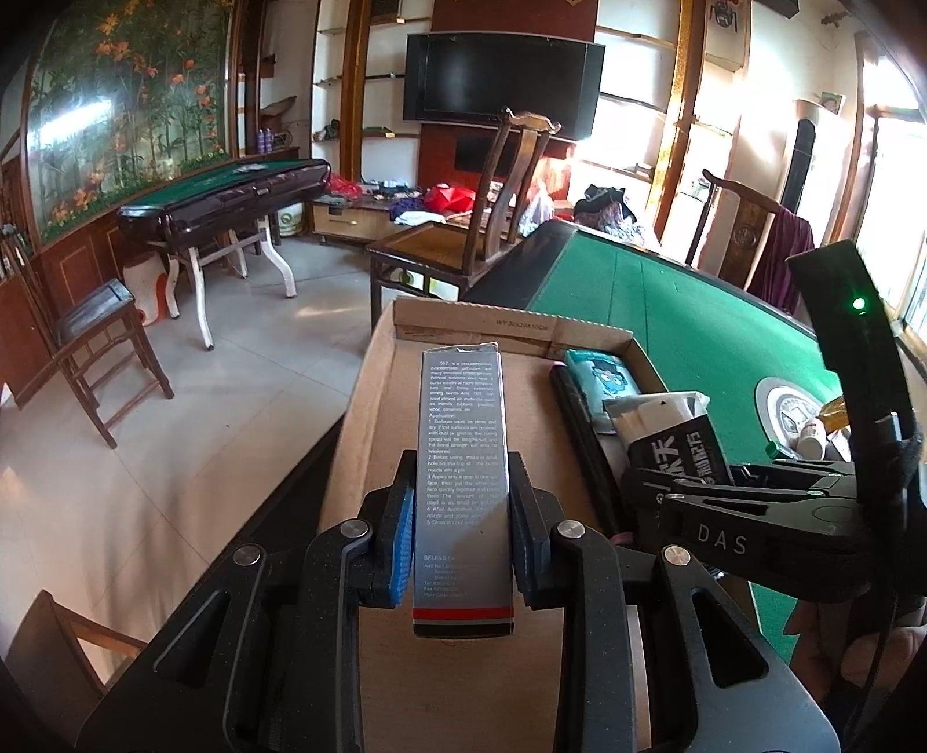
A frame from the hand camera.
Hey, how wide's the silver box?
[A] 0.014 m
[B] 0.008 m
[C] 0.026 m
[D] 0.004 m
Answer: [C] 0.026 m
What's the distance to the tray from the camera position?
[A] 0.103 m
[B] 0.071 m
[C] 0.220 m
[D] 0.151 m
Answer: [C] 0.220 m
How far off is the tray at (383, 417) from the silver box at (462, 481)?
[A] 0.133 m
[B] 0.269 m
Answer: [A] 0.133 m
